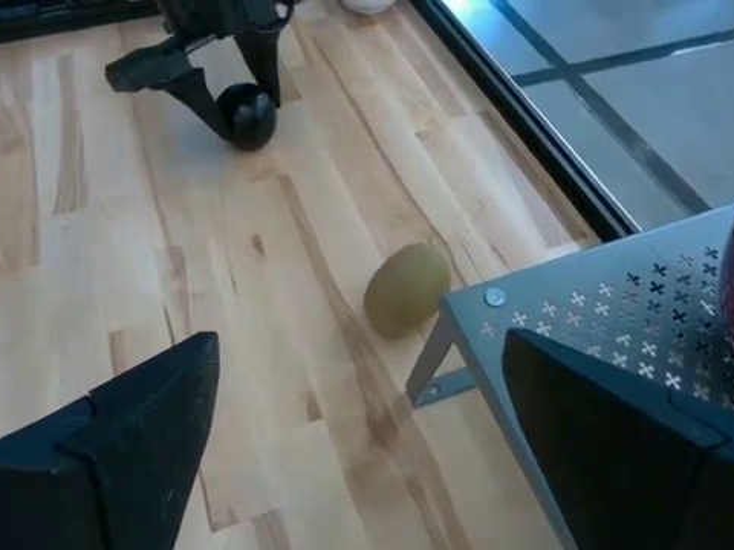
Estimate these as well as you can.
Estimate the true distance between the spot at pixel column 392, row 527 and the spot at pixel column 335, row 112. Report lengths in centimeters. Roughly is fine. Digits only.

38

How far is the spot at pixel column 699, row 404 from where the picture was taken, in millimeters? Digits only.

76

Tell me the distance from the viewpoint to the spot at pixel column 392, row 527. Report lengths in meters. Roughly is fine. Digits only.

0.31

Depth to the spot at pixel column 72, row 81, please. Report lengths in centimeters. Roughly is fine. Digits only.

50

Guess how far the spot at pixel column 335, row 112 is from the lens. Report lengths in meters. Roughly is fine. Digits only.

0.50

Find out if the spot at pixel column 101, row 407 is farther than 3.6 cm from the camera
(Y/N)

Y

